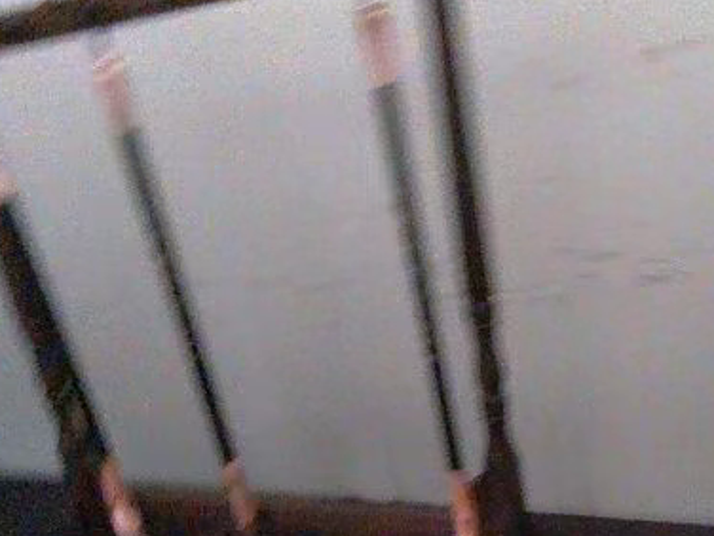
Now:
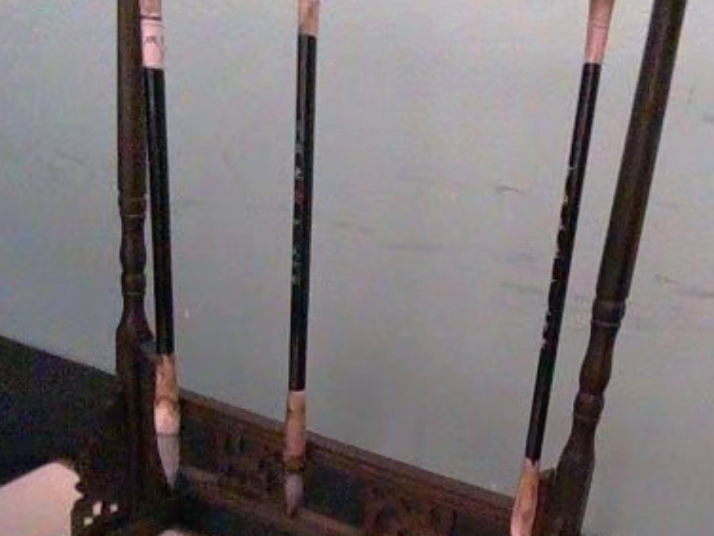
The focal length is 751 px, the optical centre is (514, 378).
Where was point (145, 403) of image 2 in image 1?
[102, 511]
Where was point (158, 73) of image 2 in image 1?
[3, 209]
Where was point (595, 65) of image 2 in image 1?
[391, 85]
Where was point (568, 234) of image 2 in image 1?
[419, 250]
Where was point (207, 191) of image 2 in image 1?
[126, 283]
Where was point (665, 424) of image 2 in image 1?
[612, 389]
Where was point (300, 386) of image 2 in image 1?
[230, 458]
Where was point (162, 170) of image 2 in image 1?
[43, 290]
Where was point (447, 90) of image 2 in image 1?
[311, 127]
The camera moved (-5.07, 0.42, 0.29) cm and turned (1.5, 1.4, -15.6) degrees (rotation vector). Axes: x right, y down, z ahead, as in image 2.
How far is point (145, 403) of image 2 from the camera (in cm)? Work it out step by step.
In image 1: (102, 511)
Lens distortion: small
With the camera's turn undone = (102, 511) rotated by (-1.5, -1.4, 15.6) degrees = (53, 413)
Shift in x = 53 - 145 = -92 px
Pixels from centre = 53 - 514 = -461 px
Depth = (focal length × move right - pixels from centre × move ahead) / shift = (751 × (-5.07) - (-461) × 0.29) / (-92) = (-3807.57 - (-133.69)) / (-92) = -3673.88 / (-92) = 39.9 cm
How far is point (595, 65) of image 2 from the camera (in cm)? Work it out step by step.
In image 1: (391, 85)
Lens distortion: small
With the camera's turn undone = (391, 85) rotated by (-1.5, -1.4, 15.6) degrees = (454, 82)
Shift in x = 454 - 595 = -141 px
Pixels from centre = 454 - 514 = -60 px
Depth = (focal length × move right - pixels from centre × move ahead) / shift = (751 × (-5.07) - (-60) × 0.29) / (-141) = (-3807.57 - (-17.4)) / (-141) = -3790.17 / (-141) = 26.9 cm
